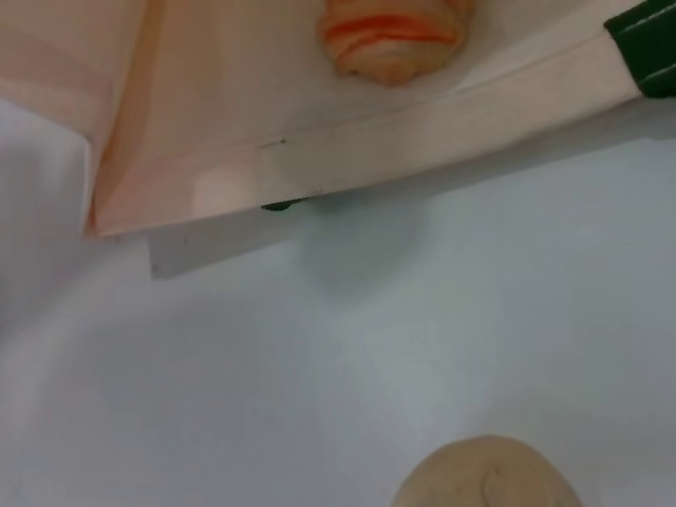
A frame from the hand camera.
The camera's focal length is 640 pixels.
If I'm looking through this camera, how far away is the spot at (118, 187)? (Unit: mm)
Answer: approximately 288 mm
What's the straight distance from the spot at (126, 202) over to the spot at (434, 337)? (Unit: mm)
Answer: approximately 148 mm
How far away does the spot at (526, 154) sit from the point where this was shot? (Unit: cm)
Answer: approximately 25.4 cm
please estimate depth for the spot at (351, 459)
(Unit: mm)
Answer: approximately 236 mm
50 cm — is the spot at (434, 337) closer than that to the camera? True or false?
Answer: true
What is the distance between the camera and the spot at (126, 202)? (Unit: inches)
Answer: approximately 11.2 in
